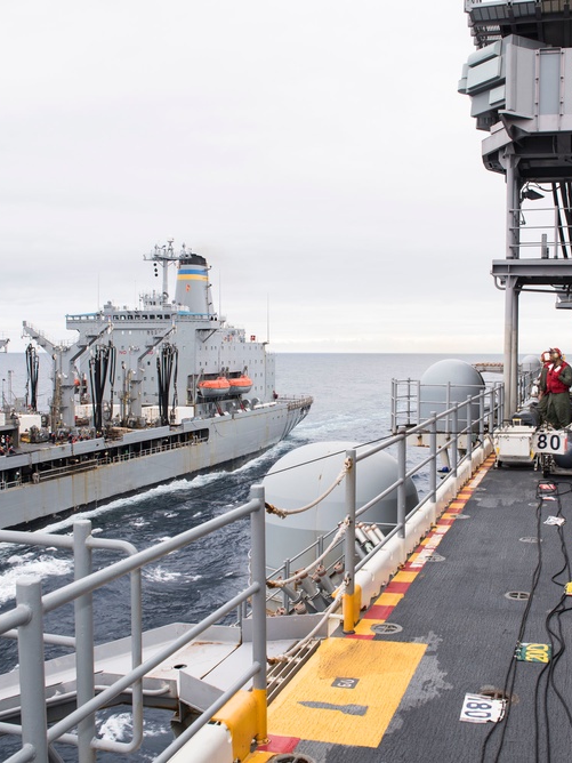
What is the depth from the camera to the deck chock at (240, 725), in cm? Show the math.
Edge pixels: (240, 690), (240, 761)
Real size across the view: about 31.6 cm
Apparent size = 761 - 690 = 71 px
Focal length: about 710 px
Distance from the camera = focal length * real size / apparent size = 710 * 31.6 / 71 = 316.0 cm
